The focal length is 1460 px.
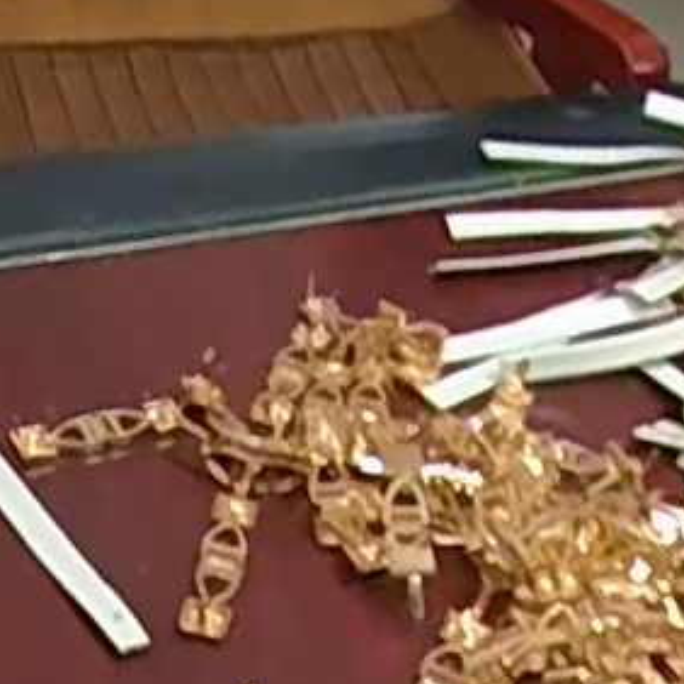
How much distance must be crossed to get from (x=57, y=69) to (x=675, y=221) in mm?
601

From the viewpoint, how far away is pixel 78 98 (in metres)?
1.041

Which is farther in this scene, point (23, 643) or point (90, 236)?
point (90, 236)

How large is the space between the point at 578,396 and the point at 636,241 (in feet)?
0.325

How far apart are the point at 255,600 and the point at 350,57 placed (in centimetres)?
81.0

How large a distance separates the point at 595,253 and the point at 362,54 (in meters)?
0.634

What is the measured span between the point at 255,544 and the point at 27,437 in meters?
0.070

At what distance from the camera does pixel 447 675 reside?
36.3 cm

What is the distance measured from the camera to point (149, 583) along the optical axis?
0.370 meters

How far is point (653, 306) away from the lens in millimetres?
496

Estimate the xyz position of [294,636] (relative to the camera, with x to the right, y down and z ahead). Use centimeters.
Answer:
(-1.2, 7.4, 36.7)

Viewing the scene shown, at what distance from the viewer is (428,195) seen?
0.549 meters

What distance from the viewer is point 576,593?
375mm

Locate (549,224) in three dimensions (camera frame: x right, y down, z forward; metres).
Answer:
(0.075, -0.043, 0.550)

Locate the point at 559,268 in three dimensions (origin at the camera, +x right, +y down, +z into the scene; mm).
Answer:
(75, -26, 526)

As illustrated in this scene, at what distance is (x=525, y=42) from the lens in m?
1.154

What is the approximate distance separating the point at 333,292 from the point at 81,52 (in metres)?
0.630

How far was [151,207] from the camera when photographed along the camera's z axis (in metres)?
0.490

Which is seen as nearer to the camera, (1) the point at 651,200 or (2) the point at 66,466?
(2) the point at 66,466

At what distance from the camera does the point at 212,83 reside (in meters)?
1.091

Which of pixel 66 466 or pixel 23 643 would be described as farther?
pixel 66 466

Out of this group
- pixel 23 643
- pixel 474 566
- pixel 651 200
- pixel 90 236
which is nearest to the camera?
pixel 23 643

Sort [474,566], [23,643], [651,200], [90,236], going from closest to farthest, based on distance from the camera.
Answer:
1. [23,643]
2. [474,566]
3. [90,236]
4. [651,200]
